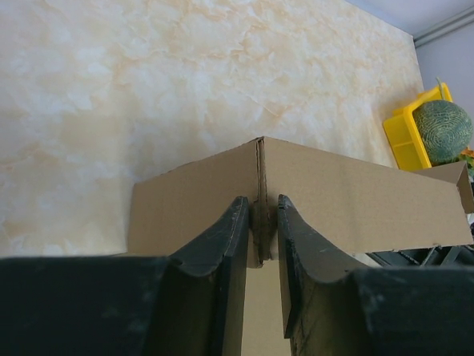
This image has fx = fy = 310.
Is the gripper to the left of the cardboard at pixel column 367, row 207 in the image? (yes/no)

yes

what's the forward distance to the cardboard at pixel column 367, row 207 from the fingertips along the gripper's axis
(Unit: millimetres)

~25 mm

